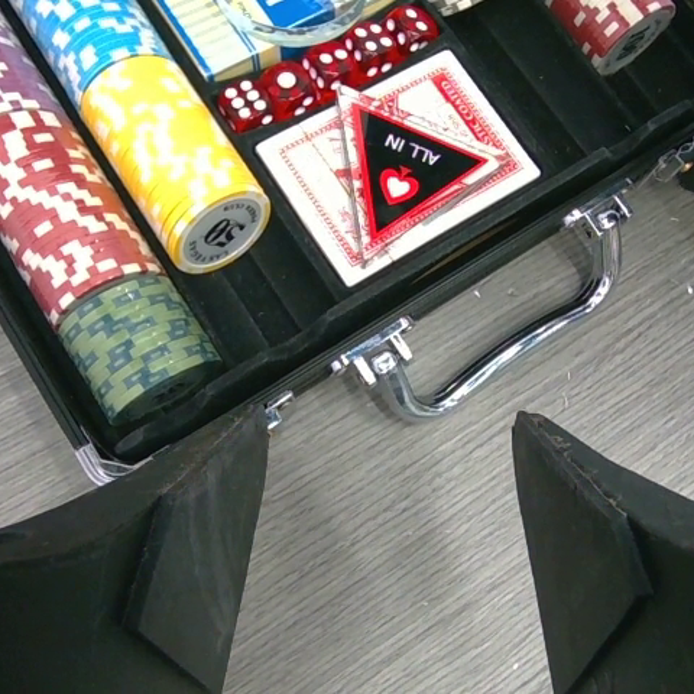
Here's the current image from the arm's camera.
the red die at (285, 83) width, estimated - 18 millimeters
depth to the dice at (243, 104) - 233 millimeters
